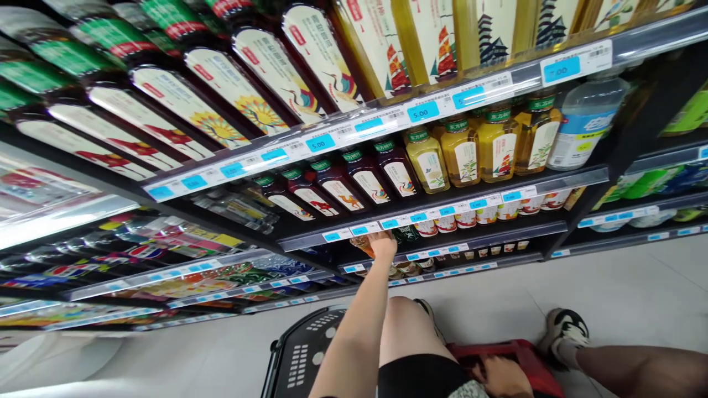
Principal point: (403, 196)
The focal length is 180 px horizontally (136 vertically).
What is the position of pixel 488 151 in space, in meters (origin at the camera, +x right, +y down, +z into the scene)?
(0.183, -0.129, 0.378)

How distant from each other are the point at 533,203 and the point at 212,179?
2.649 feet

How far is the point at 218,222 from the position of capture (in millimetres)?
423

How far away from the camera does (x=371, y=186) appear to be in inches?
16.57

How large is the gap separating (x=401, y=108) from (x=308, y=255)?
0.67m

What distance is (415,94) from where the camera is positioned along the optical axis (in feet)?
0.80

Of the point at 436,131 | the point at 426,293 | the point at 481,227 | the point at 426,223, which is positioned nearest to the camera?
the point at 436,131

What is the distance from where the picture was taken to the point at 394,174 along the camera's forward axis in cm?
40.6

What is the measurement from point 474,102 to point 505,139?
0.16 m

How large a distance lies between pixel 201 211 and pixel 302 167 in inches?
9.90

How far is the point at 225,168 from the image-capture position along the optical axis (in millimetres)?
286

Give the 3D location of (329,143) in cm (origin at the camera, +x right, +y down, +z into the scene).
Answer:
(-11.0, -10.5, 26.2)

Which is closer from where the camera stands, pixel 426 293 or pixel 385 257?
pixel 385 257

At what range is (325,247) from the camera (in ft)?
2.62

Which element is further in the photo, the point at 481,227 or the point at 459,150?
the point at 481,227

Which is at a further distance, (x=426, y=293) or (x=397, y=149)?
(x=426, y=293)

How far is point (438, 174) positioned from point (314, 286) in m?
1.13

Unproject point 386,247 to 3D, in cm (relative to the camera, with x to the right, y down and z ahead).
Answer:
(-4.6, 18.8, 49.3)

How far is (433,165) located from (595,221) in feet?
2.12

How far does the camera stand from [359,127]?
25.2cm

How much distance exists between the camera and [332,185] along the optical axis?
40.5 cm

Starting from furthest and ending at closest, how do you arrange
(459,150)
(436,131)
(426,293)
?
1. (426,293)
2. (436,131)
3. (459,150)

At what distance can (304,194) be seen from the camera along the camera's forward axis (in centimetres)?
42.2
